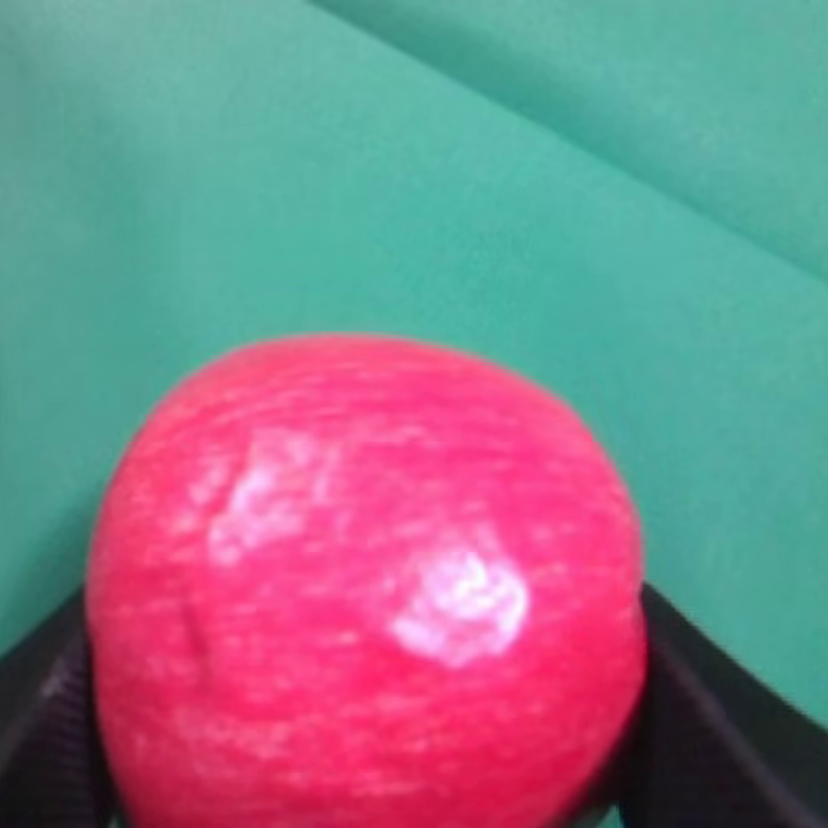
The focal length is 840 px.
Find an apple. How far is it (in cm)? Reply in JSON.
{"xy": [364, 564], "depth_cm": 8.4}
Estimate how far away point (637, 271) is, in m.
0.15
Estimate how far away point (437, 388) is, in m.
0.10
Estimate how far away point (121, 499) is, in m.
0.09
